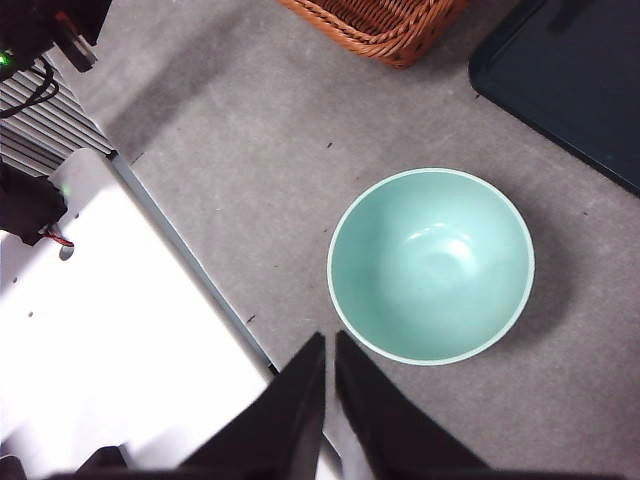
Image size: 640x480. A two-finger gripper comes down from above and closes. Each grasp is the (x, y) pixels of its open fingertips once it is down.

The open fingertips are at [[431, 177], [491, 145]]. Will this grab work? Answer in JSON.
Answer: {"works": false, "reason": "finger_hits_object"}

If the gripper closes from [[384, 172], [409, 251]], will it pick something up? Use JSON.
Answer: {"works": true}

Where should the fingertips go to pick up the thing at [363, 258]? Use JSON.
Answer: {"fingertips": [[464, 248], [528, 212]]}

